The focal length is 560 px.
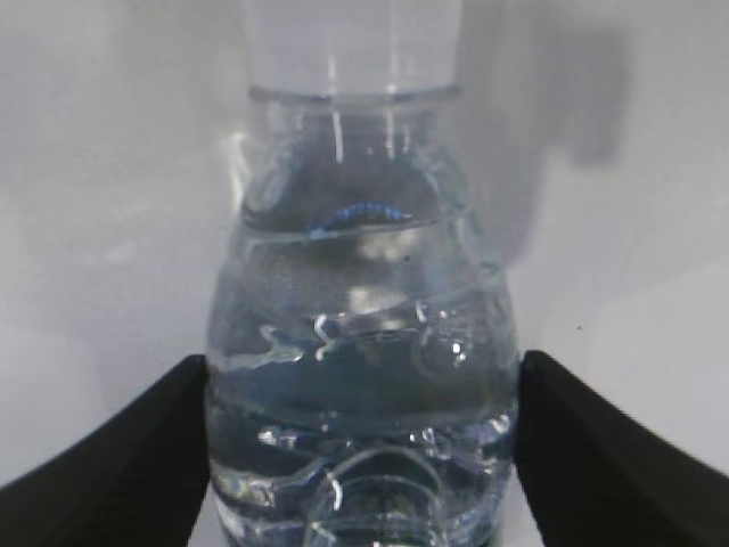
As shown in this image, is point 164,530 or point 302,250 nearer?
point 164,530

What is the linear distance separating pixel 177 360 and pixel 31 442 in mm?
50

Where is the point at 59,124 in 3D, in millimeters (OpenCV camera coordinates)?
(-64, -27, 118)

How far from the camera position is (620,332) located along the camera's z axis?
146 millimetres

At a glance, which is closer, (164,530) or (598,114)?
(164,530)

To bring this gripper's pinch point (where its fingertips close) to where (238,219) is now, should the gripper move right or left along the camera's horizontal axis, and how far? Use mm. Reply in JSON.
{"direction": "left", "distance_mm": 28}

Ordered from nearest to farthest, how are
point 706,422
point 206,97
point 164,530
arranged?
1. point 164,530
2. point 206,97
3. point 706,422

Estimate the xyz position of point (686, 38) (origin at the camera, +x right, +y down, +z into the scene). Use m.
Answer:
(0.065, -0.044, 0.115)

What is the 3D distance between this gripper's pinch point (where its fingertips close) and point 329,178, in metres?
0.042

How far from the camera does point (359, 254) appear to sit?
4.86 inches

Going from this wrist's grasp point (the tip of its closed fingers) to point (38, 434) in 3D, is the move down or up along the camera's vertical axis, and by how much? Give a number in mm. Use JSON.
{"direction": "down", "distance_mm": 24}

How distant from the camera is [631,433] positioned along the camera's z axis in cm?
8.4

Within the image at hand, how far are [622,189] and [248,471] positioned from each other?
10.0cm

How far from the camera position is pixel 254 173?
124 millimetres

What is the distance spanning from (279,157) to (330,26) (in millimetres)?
29

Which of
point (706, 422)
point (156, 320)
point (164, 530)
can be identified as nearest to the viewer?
point (164, 530)

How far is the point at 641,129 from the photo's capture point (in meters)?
0.123

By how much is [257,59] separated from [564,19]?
6.2cm

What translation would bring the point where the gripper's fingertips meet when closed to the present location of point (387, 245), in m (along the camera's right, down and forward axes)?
(0.006, -0.027, 0.004)

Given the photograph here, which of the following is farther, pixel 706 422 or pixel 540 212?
pixel 706 422

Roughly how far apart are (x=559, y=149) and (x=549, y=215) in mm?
16

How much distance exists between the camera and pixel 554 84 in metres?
0.118

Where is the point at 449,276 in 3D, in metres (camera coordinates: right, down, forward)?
(0.019, 0.006, 0.131)

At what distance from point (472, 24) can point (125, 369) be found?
0.384ft

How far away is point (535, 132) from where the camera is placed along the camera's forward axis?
122mm

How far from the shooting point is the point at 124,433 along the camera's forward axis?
0.282ft

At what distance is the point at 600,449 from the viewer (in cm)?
8.1
